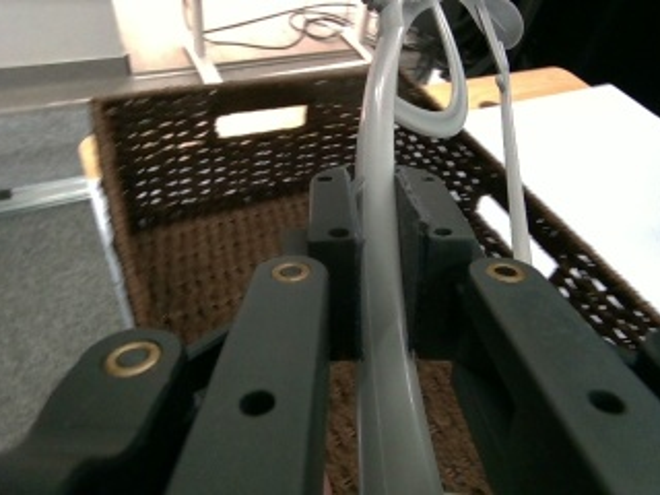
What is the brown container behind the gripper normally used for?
It is normally used for storing or carrying things.
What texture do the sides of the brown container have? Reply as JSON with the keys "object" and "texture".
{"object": "brown container", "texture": "woven"}
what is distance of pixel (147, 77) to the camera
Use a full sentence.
In camera coordinates, pixel (147, 77) has a depth of 69.6 inches.
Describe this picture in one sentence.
A dark robot gripper holds a pale, translucent, tube-like object over a brown woven basket, with a white surface to the right and a grey floor to the left.
